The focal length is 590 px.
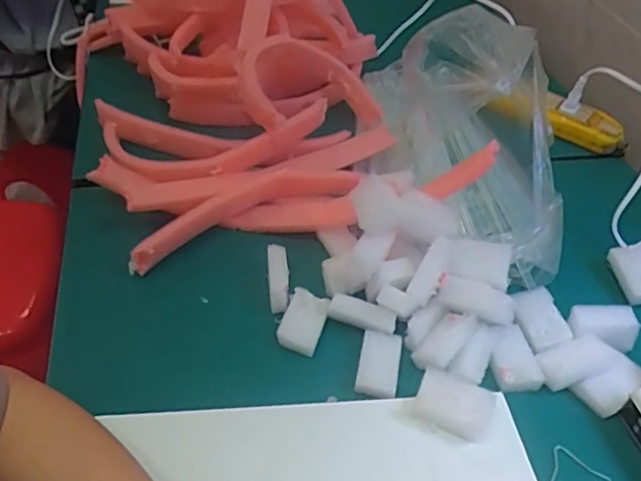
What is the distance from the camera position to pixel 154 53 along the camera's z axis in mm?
631

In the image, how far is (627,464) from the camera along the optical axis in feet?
1.34

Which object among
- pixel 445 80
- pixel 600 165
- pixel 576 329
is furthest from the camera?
pixel 600 165

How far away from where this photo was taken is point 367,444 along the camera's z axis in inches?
15.31

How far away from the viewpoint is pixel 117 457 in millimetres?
326

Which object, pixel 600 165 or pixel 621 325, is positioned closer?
pixel 621 325

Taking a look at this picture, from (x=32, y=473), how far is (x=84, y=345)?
6.04 inches

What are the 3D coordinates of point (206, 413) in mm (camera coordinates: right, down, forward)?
(-77, 116, 393)

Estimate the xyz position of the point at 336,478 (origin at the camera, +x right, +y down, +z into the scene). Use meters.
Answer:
(0.010, 0.149, 0.371)

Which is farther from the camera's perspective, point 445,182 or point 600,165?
point 600,165

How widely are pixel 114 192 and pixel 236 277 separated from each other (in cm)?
14.8

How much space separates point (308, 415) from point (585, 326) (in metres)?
0.23

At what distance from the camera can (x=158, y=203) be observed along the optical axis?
1.606ft

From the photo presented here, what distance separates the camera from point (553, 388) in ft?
1.43

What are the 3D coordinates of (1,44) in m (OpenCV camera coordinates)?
(-0.498, -0.307, 0.895)

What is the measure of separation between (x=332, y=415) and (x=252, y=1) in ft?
1.41

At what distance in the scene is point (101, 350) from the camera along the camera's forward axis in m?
0.45

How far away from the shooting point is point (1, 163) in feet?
3.39

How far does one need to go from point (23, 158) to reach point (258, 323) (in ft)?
2.51

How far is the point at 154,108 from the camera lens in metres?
0.63

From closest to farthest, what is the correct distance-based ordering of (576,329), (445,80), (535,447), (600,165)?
(535,447) → (576,329) → (445,80) → (600,165)

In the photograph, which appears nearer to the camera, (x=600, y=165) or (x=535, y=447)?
(x=535, y=447)

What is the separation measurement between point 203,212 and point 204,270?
0.05 m
